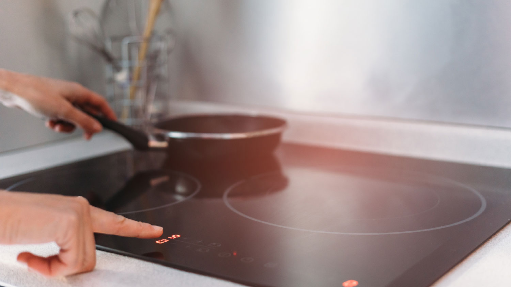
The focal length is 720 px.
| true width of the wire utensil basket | 100 mm |
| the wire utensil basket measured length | 143 mm |
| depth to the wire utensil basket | 1112 mm |
